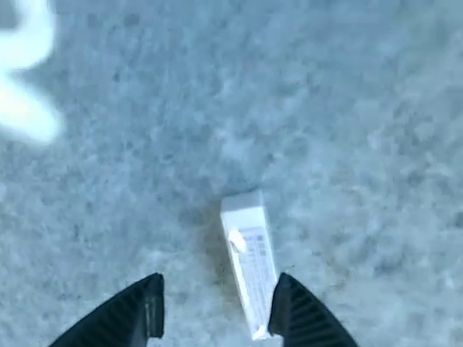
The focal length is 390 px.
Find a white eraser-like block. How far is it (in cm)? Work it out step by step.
Position in the image: (243, 213)
Edges: (233, 270), (273, 262)
Size in pixels = √((273 - 233)² + (270 - 262)²) = 41 px
Physical size ≈ 1.6 cm
Distance = focal length · physical size / size in pixels = 390 · 1.6 / 41 = 15.2 cm
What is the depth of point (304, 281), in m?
0.170
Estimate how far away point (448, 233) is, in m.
0.158
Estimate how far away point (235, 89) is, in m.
0.137
